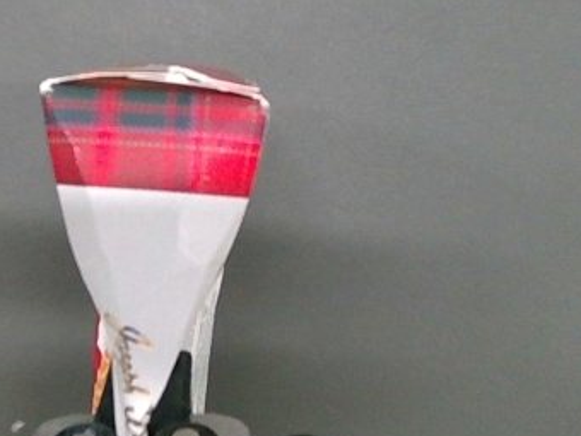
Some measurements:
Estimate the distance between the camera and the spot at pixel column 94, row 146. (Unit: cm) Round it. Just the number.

13

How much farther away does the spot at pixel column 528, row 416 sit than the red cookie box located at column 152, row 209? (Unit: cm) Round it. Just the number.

18

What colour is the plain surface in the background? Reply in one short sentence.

The background surface is grey.

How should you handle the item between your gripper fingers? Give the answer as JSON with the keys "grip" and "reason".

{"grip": "gentle but secure", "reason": "it looks like thin cardboard packaging that could be crushed"}

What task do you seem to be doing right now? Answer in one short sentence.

I seem to be gripping a small carton, perhaps to pick it up or move it.

